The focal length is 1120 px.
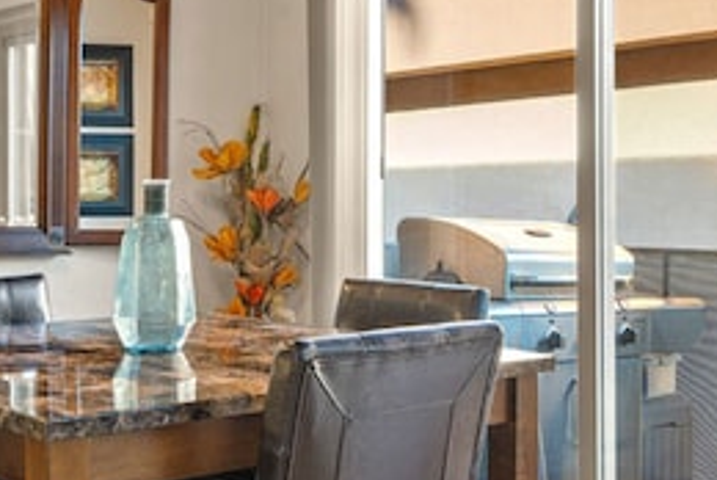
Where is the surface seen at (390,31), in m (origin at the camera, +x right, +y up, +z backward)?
(0.09, 0.66, -3.62)

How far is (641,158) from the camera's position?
9.66 ft

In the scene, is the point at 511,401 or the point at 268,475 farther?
the point at 511,401

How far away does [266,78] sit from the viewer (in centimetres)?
390

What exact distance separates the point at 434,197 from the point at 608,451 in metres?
0.92

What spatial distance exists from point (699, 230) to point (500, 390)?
0.95 m

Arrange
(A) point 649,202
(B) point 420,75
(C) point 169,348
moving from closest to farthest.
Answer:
(C) point 169,348, (A) point 649,202, (B) point 420,75

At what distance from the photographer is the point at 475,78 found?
3384 mm

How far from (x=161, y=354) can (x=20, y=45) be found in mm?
1492

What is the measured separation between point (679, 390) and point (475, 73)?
107cm

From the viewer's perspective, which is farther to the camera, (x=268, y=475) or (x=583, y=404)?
(x=583, y=404)

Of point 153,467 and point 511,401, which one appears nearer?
point 153,467

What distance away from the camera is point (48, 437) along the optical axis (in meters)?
1.41

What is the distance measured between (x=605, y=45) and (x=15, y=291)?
1635 millimetres

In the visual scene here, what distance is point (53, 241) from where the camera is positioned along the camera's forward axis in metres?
3.27

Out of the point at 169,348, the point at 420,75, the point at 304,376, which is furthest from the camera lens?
the point at 420,75

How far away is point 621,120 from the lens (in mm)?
2981

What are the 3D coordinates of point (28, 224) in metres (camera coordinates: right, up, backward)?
(-0.97, 0.04, -3.21)

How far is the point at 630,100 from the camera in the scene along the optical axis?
2971 millimetres

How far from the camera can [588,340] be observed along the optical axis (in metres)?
3.03

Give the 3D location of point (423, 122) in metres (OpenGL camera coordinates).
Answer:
(0.19, 0.36, -3.54)

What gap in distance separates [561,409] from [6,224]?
1624 mm

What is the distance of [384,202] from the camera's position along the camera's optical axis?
144 inches
